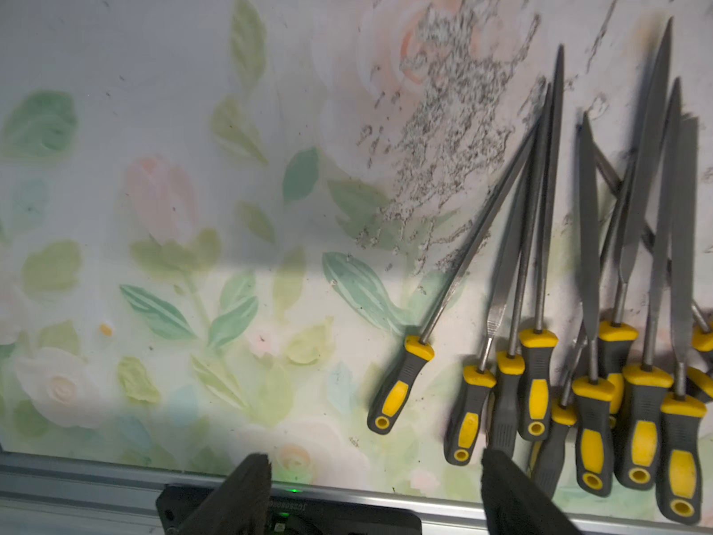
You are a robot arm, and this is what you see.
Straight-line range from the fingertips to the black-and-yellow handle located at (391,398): 78mm.
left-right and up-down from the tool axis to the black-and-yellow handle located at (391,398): Right: 8mm / down: 46mm.
